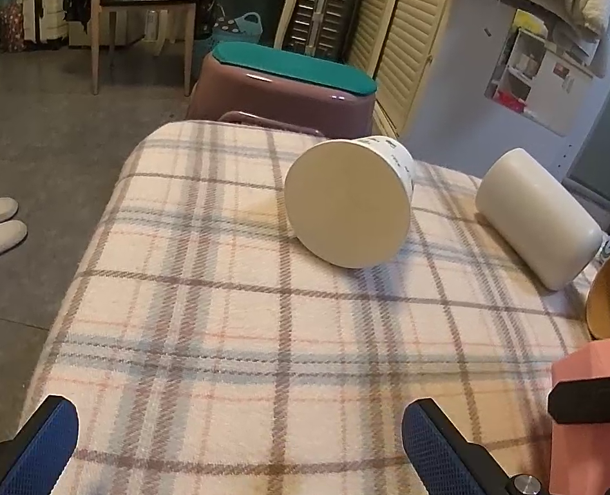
Input: I'm checking: point <340, 60> further than 100 cm from the camera?
Output: Yes.
Input: I'm checking: point <252, 279> further than 40 cm from the camera?
Output: No.
Input: I'm checking: point <504, 213> further than 20 cm from the camera?
Output: Yes.
